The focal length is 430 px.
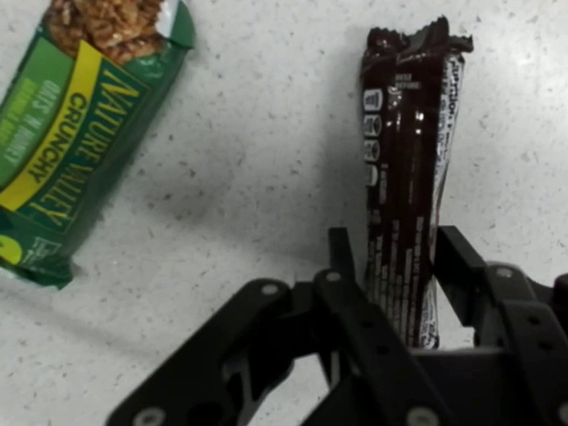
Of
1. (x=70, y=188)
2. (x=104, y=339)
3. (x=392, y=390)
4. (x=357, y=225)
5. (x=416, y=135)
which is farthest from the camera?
(x=104, y=339)

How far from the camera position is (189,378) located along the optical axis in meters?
0.09

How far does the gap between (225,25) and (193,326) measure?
0.418 feet

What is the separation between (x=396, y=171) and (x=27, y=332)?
0.18m

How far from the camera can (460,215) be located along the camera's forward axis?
6.85 inches

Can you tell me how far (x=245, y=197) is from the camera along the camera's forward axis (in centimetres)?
17.8

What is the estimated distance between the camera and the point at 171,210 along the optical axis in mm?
181

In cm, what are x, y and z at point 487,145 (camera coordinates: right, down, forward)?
(8.0, -2.6, 16.4)

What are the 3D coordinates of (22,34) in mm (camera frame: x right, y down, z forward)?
(-94, -65, 163)

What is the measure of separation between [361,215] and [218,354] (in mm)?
99

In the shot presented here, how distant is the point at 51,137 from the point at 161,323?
92 mm

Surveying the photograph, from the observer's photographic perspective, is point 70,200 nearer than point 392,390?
No

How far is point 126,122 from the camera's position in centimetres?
14.9

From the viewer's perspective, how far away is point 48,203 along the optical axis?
0.16 meters

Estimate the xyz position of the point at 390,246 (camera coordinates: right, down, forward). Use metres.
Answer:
(0.037, 0.012, 0.148)

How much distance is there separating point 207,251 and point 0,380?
0.395ft

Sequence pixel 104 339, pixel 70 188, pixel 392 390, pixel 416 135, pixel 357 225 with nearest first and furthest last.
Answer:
pixel 392 390 < pixel 416 135 < pixel 70 188 < pixel 357 225 < pixel 104 339

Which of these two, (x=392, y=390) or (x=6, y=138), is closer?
(x=392, y=390)

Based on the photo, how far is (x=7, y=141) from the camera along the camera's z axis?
0.15 meters

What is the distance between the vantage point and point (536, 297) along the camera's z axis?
0.11 metres

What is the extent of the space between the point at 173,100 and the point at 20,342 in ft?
0.44

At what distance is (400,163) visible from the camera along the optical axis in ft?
0.46

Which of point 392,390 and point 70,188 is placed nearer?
point 392,390
